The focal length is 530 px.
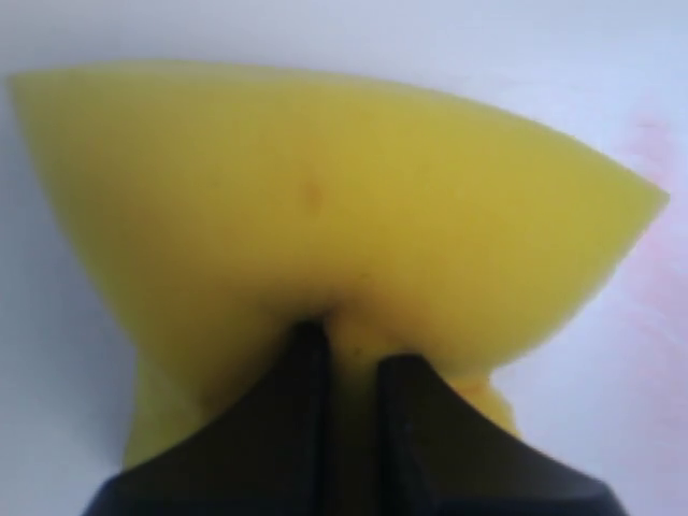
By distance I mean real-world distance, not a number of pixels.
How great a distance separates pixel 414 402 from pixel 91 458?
0.12 m

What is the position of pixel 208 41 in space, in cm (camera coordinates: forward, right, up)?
(13.0, -3.3, 4.7)

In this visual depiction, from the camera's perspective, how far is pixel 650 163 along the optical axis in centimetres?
14.2

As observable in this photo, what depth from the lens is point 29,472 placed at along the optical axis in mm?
157

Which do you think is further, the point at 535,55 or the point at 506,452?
the point at 535,55

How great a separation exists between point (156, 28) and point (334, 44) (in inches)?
1.69

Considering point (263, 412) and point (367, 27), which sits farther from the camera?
point (367, 27)

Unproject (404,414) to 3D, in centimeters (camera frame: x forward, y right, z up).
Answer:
(7.7, 0.9, -2.6)

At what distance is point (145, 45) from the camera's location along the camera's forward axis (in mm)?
129

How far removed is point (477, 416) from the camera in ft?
0.25

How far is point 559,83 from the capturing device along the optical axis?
13.7 cm

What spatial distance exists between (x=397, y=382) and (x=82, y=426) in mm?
110

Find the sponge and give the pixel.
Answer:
(323, 203)

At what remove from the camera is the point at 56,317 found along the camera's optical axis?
143 mm

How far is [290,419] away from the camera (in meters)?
0.07

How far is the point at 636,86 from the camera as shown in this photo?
138 millimetres

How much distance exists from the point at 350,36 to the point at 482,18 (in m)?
0.03

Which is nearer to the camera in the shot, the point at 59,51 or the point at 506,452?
the point at 506,452
